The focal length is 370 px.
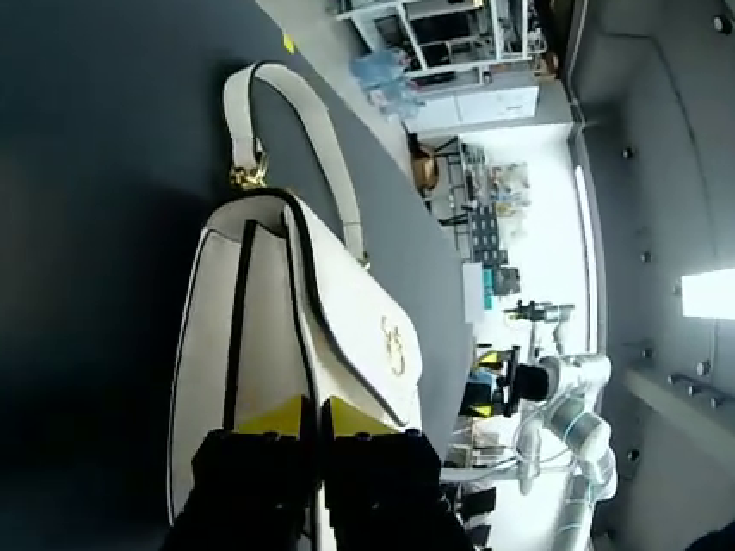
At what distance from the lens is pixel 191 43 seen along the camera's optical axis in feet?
0.477

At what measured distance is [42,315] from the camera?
78 mm

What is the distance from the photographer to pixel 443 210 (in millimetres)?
5586

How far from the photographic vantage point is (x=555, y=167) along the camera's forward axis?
203.37 inches

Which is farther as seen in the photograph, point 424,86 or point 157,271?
point 424,86

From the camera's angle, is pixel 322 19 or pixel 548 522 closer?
pixel 322 19

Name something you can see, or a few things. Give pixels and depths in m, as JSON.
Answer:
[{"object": "handle", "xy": [260, 69], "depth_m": 0.187}, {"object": "small gold clasp", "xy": [396, 350], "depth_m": 0.179}]

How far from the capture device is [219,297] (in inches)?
5.49

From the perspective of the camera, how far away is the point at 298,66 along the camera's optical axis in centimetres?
26.1

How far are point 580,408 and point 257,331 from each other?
84.0cm

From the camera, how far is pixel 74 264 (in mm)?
92

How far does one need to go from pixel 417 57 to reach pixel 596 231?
3463 mm

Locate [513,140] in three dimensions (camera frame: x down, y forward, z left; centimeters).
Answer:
(-203.3, 502.4, -230.2)

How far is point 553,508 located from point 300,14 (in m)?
6.723

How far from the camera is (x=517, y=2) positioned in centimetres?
259.1

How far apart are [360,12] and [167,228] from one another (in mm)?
3505

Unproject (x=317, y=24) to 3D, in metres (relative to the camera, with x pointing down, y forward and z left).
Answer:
(-2.023, 2.425, 0.330)

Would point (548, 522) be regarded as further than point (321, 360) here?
Yes
